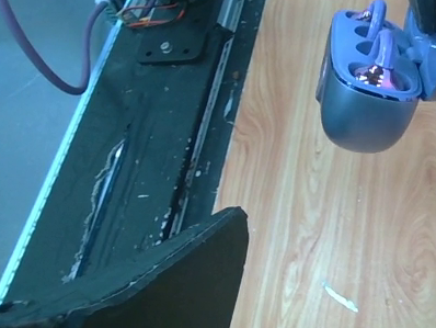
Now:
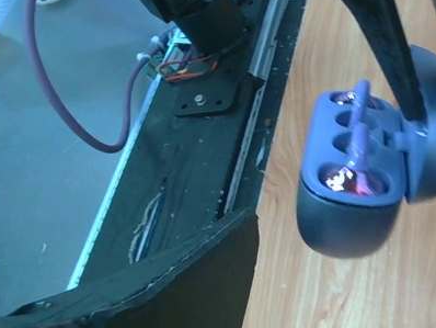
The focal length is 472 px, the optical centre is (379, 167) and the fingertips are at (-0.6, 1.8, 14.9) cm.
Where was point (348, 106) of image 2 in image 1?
[365, 23]
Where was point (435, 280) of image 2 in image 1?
[402, 225]
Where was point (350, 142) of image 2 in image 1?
[374, 46]
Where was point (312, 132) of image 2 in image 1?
[334, 40]
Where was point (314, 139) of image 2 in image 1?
[338, 45]
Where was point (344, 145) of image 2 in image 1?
[367, 50]
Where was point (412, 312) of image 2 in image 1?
[379, 254]
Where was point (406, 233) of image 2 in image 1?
[376, 182]
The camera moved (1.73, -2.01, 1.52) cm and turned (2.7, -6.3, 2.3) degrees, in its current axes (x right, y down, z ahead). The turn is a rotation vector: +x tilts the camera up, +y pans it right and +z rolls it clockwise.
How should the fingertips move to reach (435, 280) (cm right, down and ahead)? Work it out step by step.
Same point in image 1: (402, 225)
Lens distortion: small
With the camera's turn undone = (402, 225) rotated by (-2.7, 6.3, -2.3) degrees = (458, 247)
Shift in y = 247 - 280 = -33 px
Pixels from centre = 247 - 167 = 80 px
Depth = (focal length * move down - pixels from centre * move ahead) / shift = (472 * (-2.01) - 80 * 1.52) / (-33) = (-948.72 - 121.6) / (-33) = -1070.32 / (-33) = 32.4 cm
Right of the camera = (x - centre x) * depth / focal length = (435 - 379) * 32.4 / 472 = 3.8 cm
Down from the camera = (y - centre y) * depth / focal length = (280 - 167) * 32.4 / 472 = 7.8 cm
From the fingertips = (right, down, depth) - fingertips = (3.8, 7.8, 32.4) - (-0.6, 1.8, 14.9) = (4.4, 6.0, 17.5) cm
Would closing now pinch that exact spot? no
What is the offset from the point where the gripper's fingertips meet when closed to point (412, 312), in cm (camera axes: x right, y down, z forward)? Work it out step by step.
Same point in image 1: (379, 254)
Lens distortion: small
With the camera's turn undone = (379, 254) rotated by (-2.7, 6.3, -2.3) degrees = (435, 277)
Shift in y = 277 - 312 = -35 px
Pixels from centre = 277 - 167 = 110 px
Depth = (focal length * move down - pixels from centre * move ahead) / shift = (472 * (-2.01) - 110 * 1.52) / (-35) = (-948.72 - 167.2) / (-35) = -1115.92 / (-35) = 31.9 cm
Right of the camera = (x - centre x) * depth / focal length = (412 - 379) * 31.9 / 472 = 2.2 cm
Down from the camera = (y - centre y) * depth / focal length = (312 - 167) * 31.9 / 472 = 9.8 cm
From the fingertips = (right, down, depth) - fingertips = (2.2, 9.8, 31.9) - (-0.6, 1.8, 14.9) = (2.8, 8.0, 17.0) cm
Would closing now pinch that exact spot? no
